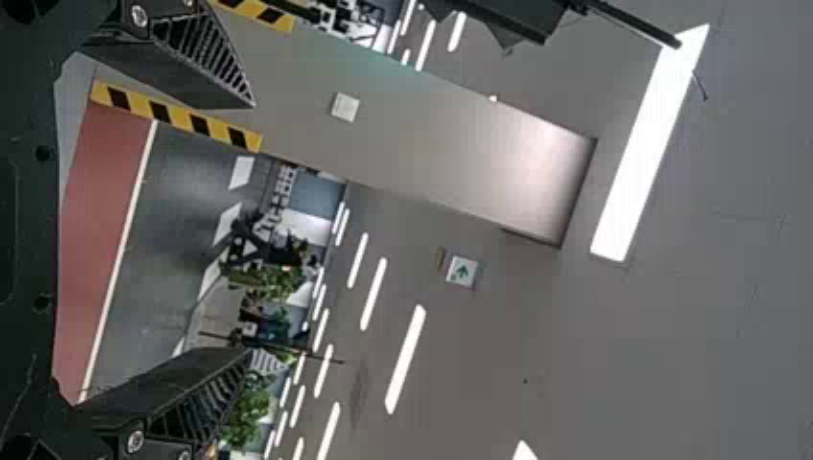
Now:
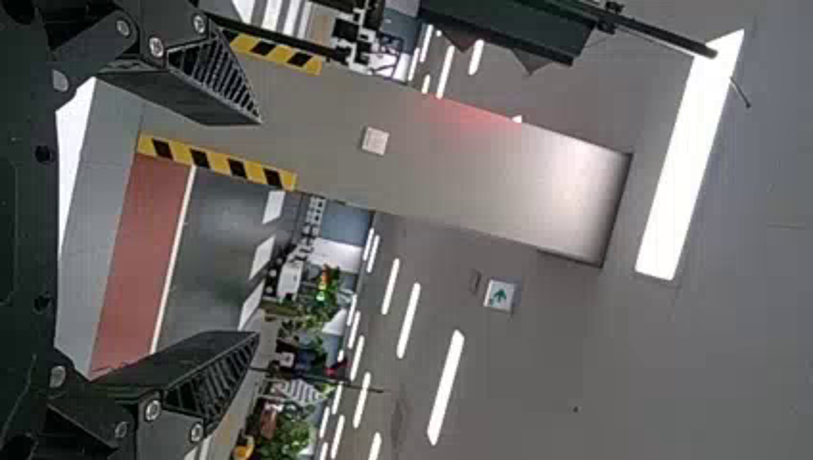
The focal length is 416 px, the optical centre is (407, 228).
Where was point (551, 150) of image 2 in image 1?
[521, 130]
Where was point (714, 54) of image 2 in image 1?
[678, 45]
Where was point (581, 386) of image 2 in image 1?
[533, 359]
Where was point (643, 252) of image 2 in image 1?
[599, 235]
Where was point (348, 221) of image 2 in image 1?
[318, 193]
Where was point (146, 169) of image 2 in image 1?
[100, 119]
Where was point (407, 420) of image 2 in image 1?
[366, 390]
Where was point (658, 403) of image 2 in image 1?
[600, 376]
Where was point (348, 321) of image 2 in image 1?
[313, 293]
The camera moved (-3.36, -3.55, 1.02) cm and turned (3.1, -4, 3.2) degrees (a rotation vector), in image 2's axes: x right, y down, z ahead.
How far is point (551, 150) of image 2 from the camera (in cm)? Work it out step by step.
In image 1: (521, 130)
Lens distortion: small
Without the rotation = (521, 130) rotated by (-3.1, 4, -3.2) degrees = (546, 145)
Shift in x = 546 − 551 = -5 px, too small to triangulate
Depth by eye ≈ 243.1 cm
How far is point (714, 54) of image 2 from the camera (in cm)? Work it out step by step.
In image 1: (678, 45)
Lens distortion: small
Without the rotation = (678, 45) rotated by (-3.1, 4, -3.2) degrees = (704, 47)
Shift in x = 704 − 714 = -10 px
Pixels from centre = 704 − 407 = 297 px
Depth = (focal length × move right − pixels from centre × move ahead) ÷ shift = (416 × (-3.36) − 297 × 1.02) ÷ (-10) = (-1397.76 − 302.94) ÷ (-10) = -1700.7 ÷ (-10) = 170.1 cm
